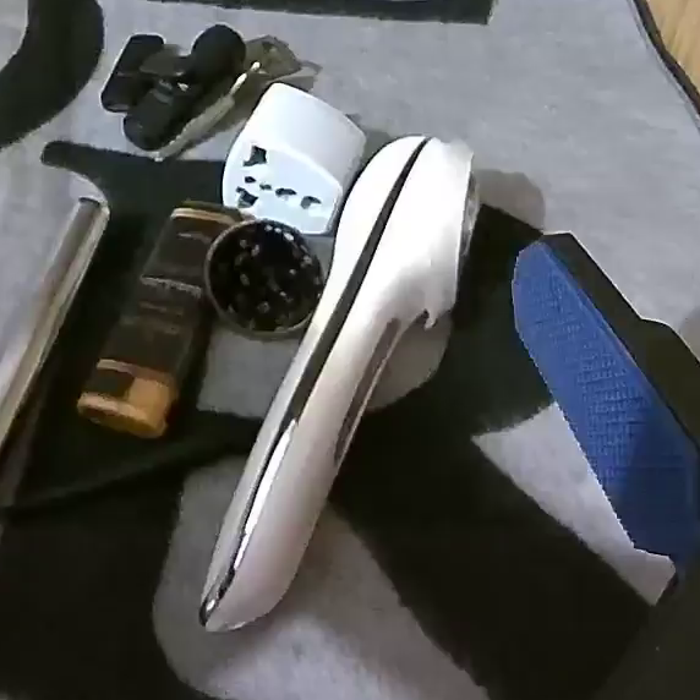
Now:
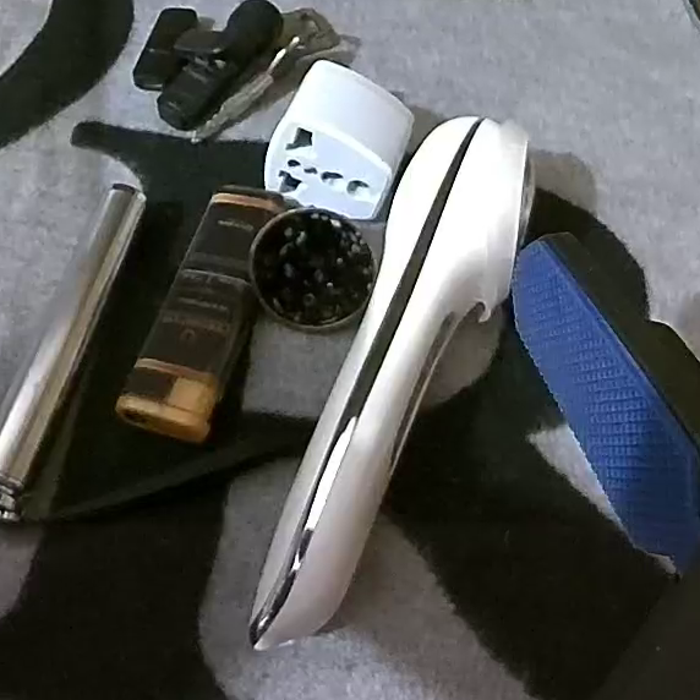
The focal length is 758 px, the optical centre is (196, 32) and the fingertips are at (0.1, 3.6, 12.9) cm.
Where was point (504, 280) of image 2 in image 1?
[450, 289]
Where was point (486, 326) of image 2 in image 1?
[431, 332]
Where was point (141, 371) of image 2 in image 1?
[102, 371]
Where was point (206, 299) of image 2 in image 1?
[164, 304]
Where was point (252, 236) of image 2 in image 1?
[208, 247]
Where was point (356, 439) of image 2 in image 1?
[298, 437]
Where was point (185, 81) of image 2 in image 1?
[150, 103]
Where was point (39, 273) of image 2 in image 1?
[7, 279]
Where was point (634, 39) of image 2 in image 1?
[585, 62]
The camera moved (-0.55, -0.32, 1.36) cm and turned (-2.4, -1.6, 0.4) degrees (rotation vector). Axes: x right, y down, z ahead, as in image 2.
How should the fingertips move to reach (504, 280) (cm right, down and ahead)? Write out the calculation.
Match in image 1: (450, 289)
Lens distortion: too large to triangulate
Depth ≈ 17.1 cm
Right of the camera ≈ 7.7 cm
Down from the camera ≈ 6.2 cm
From the fingertips = (right, down, depth) - fingertips = (7.7, 6.2, 17.1) - (0.1, 3.6, 12.9) = (7.6, 2.6, 4.2) cm
Between the fingers? no
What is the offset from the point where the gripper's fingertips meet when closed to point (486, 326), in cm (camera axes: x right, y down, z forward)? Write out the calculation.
Match in image 1: (431, 332)
Lens distortion: too large to triangulate
Depth ≈ 18.3 cm
Right of the camera ≈ 7.8 cm
Down from the camera ≈ 7.9 cm
From the fingertips = (right, down, depth) - fingertips = (7.8, 7.9, 18.3) - (0.1, 3.6, 12.9) = (7.7, 4.3, 5.4) cm
Between the fingers? no
